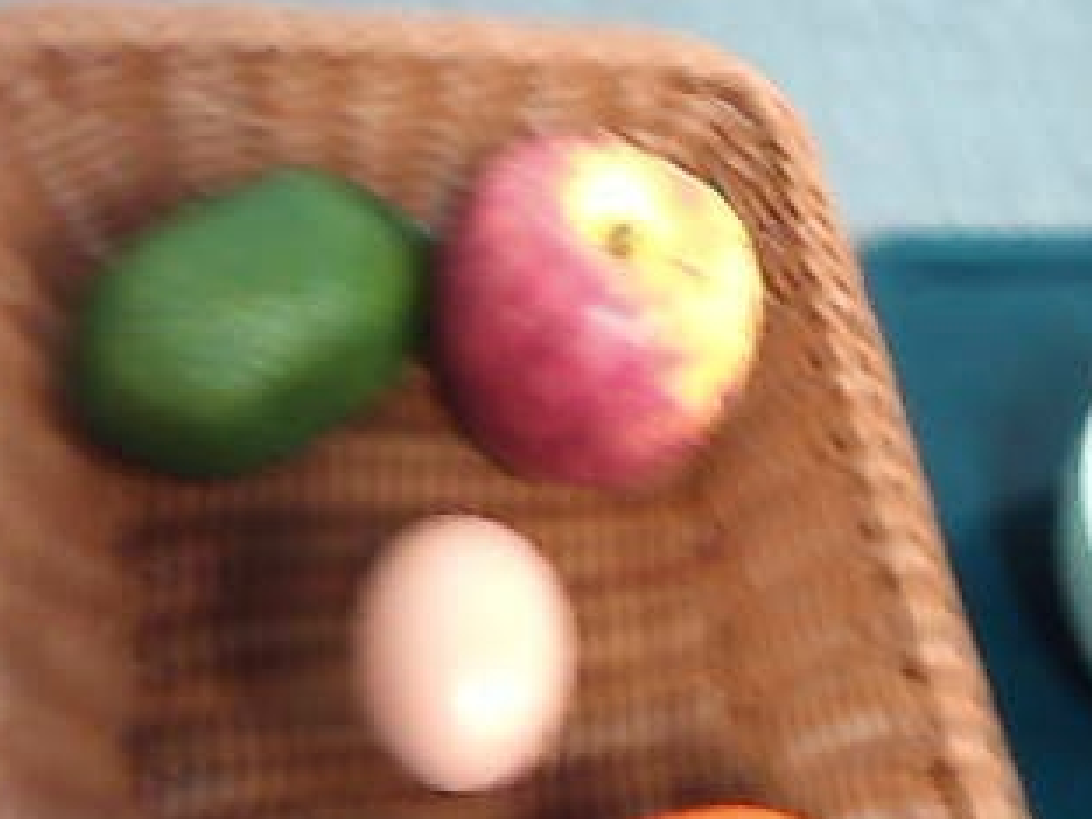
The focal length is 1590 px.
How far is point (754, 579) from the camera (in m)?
0.377
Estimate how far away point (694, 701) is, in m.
0.375
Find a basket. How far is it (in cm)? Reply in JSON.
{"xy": [8, 596], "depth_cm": 28.7}
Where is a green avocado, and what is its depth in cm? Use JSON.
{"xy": [250, 320], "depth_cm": 32.0}
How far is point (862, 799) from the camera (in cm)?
34.4
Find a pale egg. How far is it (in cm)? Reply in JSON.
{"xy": [460, 649], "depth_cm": 31.9}
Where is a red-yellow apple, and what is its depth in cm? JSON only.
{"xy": [600, 302], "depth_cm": 33.0}
